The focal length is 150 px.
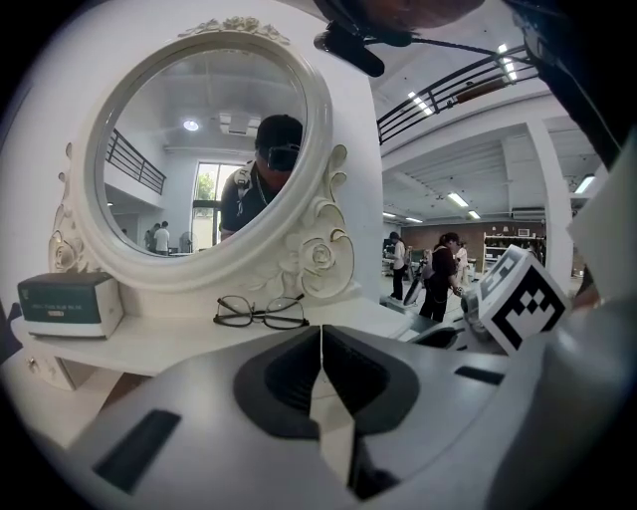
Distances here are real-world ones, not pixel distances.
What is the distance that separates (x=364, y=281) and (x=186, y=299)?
0.376m

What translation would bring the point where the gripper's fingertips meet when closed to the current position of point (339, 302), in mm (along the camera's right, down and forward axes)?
(34, 46, 189)

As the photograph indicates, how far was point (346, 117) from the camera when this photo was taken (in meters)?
0.318

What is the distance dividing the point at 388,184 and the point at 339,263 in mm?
3653

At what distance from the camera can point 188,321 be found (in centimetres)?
17.8

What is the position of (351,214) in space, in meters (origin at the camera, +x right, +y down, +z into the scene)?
(0.077, -0.094, 0.347)

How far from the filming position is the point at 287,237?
243 millimetres

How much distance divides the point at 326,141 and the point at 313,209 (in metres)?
0.142

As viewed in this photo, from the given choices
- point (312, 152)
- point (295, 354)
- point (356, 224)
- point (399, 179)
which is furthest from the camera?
point (399, 179)

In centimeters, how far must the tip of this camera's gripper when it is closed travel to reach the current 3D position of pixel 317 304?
17.0

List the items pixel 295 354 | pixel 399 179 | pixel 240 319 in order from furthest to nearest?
pixel 399 179 > pixel 240 319 > pixel 295 354

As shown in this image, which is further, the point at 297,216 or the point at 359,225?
the point at 359,225

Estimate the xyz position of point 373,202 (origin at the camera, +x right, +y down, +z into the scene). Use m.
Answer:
(0.148, -0.140, 0.383)

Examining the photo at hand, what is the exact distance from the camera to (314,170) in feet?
0.797

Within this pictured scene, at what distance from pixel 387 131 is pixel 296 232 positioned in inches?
141.38

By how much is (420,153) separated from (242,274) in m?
2.825

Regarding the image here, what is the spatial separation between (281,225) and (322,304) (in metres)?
0.164

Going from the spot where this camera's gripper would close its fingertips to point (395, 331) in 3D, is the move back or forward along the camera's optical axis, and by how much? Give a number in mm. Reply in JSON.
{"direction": "forward", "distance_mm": 78}

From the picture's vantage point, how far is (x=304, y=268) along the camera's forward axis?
24.7 cm

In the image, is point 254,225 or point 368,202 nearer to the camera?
point 254,225

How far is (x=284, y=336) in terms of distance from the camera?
8.6 centimetres

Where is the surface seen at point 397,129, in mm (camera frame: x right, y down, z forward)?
(1516, -2408, 2220)

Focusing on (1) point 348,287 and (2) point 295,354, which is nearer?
(2) point 295,354

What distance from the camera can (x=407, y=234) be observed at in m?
4.920

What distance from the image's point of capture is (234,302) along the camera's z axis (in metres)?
0.213

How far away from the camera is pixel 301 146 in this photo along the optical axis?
24.3 centimetres

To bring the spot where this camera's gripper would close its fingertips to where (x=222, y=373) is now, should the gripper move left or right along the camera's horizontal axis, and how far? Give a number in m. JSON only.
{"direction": "left", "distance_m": 0.044}
